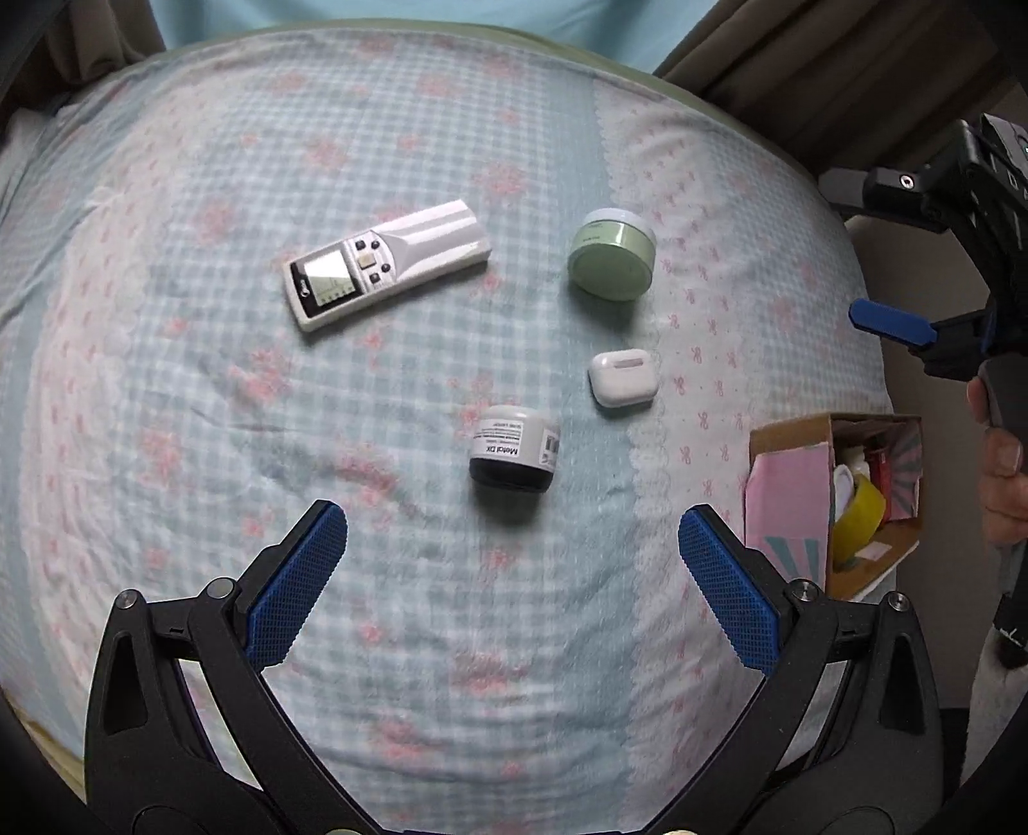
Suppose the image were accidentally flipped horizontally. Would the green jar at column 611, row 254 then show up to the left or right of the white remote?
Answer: Left
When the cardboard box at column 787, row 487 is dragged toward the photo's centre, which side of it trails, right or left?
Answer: Right
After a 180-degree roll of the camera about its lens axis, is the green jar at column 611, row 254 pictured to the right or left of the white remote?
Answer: Left
